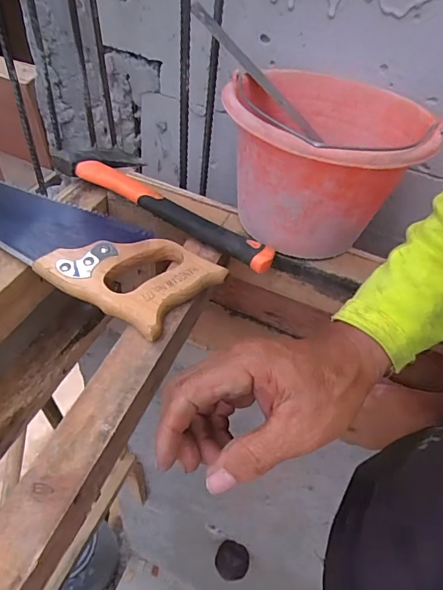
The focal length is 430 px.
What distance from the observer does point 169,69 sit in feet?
2.19

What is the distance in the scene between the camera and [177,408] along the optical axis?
23.8 centimetres

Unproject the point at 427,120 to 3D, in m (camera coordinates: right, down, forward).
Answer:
(0.246, -0.209, 0.513)

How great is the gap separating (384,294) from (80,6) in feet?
2.17

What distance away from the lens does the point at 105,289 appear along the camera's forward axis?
44.7 centimetres

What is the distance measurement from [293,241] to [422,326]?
0.25m

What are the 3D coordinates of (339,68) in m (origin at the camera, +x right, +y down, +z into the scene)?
(0.157, -0.302, 0.567)

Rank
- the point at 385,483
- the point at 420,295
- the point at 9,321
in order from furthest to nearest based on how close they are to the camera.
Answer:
the point at 9,321
the point at 385,483
the point at 420,295

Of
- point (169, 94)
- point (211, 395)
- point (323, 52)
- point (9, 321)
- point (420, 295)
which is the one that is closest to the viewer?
point (211, 395)

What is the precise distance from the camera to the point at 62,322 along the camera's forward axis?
0.66 metres

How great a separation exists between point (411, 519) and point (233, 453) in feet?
0.43

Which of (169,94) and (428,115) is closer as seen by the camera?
(428,115)

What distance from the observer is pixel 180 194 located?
23.46 inches

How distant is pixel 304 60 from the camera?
0.58 m

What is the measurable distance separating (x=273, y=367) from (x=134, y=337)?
0.743ft

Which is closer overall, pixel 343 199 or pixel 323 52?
pixel 343 199

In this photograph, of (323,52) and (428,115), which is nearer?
(428,115)

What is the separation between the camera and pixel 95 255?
47.9 cm

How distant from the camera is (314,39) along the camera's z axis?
1.824ft

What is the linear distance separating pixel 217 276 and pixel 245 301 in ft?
0.78

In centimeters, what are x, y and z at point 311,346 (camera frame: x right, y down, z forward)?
(5.4, 3.1, 26.3)

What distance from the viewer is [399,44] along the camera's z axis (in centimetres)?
52.6

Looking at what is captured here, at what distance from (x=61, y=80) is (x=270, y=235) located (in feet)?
1.73
